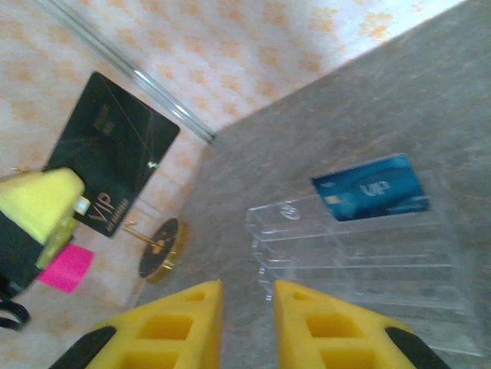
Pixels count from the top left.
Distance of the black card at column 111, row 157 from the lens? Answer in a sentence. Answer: It's 16.7 centimeters away.
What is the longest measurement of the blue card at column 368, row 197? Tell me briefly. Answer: About 8.5 centimeters, I think.
